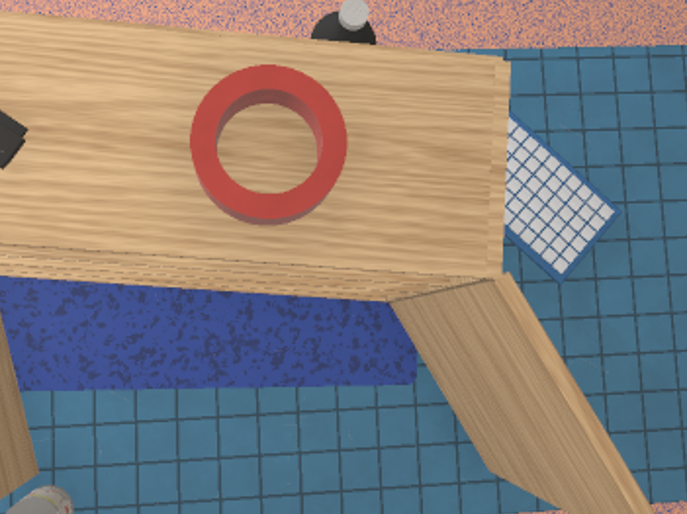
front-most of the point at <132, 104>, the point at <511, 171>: The point at <132, 104>
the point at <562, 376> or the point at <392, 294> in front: The point at <562, 376>
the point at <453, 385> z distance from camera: 1231mm
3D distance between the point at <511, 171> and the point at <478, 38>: 920mm
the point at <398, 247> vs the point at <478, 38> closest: The point at <398, 247>
